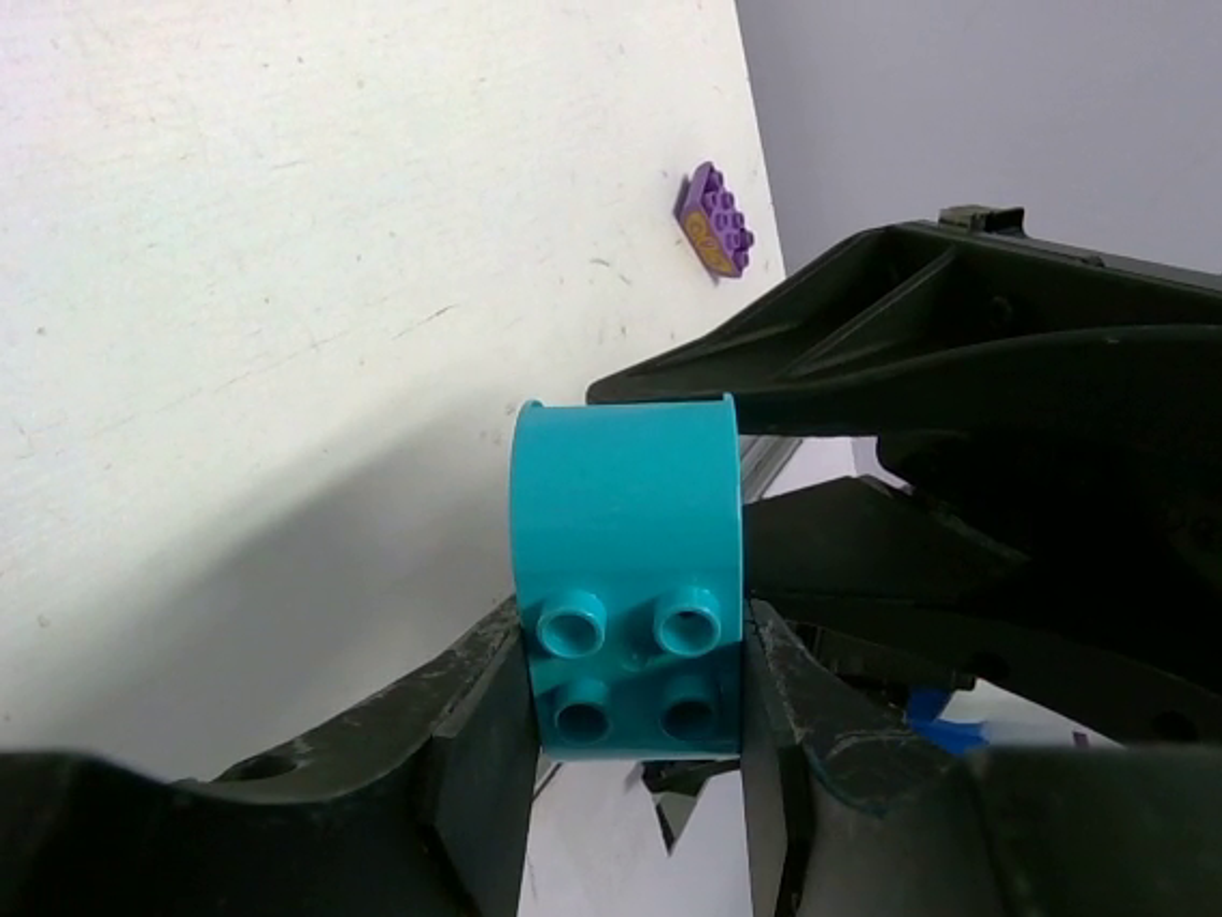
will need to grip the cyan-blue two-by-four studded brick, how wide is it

Roughly 3.3cm.

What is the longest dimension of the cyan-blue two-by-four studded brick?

Roughly 5.7cm.

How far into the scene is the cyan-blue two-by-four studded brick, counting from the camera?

Roughly 12.5cm.

